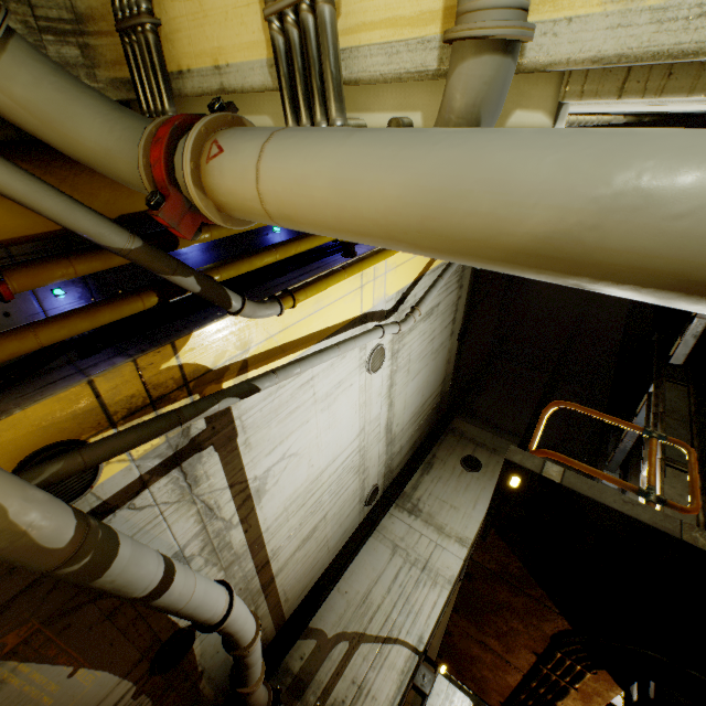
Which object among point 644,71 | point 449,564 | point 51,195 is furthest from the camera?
point 449,564

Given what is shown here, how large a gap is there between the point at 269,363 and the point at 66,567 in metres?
3.52

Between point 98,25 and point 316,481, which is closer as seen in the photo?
point 98,25

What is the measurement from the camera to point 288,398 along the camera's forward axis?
664 centimetres

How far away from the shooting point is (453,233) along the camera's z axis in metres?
1.32

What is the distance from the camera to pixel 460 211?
126 cm

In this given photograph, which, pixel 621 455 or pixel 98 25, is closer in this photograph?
pixel 98 25

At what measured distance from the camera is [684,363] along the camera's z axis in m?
8.91

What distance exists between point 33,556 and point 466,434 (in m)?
15.3

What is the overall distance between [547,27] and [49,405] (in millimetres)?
4684

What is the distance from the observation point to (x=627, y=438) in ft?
33.6

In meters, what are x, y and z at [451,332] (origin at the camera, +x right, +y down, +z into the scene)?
(3.82, -0.79, 13.64)

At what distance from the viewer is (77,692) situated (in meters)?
4.92

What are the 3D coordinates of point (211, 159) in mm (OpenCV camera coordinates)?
(-784, -1071, 1953)

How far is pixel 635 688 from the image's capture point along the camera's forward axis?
4.10 m

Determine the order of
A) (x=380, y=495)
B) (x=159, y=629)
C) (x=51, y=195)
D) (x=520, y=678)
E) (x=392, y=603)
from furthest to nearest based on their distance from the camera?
(x=380, y=495) > (x=392, y=603) > (x=159, y=629) > (x=520, y=678) > (x=51, y=195)

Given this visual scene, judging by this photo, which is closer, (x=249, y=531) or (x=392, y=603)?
(x=249, y=531)

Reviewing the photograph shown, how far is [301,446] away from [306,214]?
6.47 m

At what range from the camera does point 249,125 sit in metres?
2.17

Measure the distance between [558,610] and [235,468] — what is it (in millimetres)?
4959

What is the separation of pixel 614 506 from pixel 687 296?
2.99 m

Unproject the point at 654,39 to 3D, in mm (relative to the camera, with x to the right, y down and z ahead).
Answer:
(1013, -1054, 1186)

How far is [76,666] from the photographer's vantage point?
477cm
